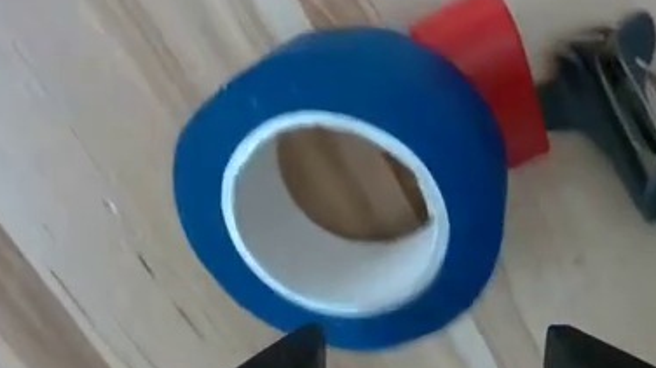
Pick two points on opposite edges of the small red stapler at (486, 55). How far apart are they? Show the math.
Real span ≈ 3.5 cm
Edge pixels: (447, 3), (545, 135)
Span in the image = √((545 - 447)² + (135 - 3)²) = 164 px
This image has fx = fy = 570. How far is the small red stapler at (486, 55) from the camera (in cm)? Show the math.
Depth = focal length × real span / span in the image = 570 × 3.5 / 164 = 12.2 cm
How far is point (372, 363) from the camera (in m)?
0.153
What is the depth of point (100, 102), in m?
0.130
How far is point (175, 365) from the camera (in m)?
0.149
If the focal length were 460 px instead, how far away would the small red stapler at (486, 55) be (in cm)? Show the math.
Depth = focal length × real span / span in the image = 460 × 3.5 / 164 = 9.8 cm
